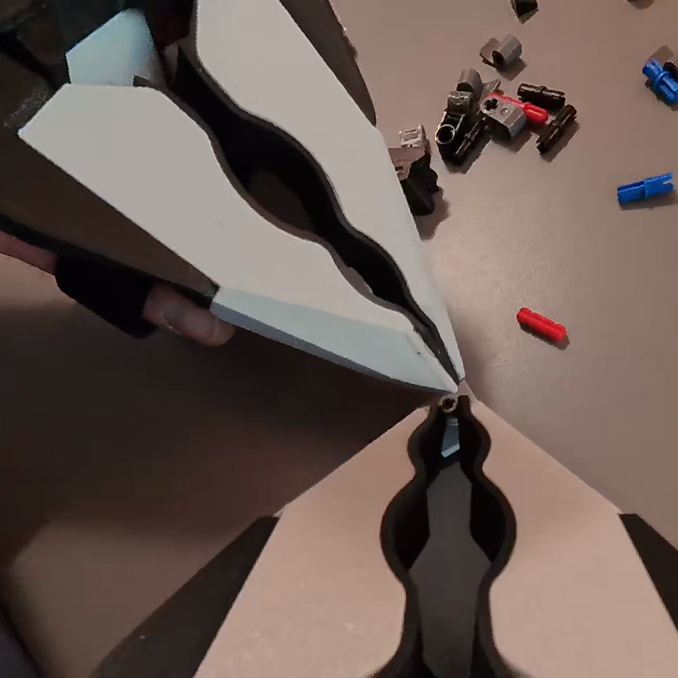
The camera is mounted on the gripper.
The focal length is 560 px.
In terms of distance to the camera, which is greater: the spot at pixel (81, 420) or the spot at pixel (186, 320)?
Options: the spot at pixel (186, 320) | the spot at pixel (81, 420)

the spot at pixel (81, 420)

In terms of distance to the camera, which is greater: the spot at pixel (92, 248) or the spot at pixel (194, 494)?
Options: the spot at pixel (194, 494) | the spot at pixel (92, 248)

the spot at pixel (194, 494)

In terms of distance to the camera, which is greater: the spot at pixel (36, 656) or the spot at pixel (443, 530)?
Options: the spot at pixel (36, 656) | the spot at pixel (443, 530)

the spot at pixel (36, 656)

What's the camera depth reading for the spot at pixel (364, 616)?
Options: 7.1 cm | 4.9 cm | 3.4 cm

7.1 cm

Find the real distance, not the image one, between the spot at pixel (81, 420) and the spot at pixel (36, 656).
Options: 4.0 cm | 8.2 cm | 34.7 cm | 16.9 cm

8.2 cm

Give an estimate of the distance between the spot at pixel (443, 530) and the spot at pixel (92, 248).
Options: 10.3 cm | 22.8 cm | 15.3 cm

10.3 cm

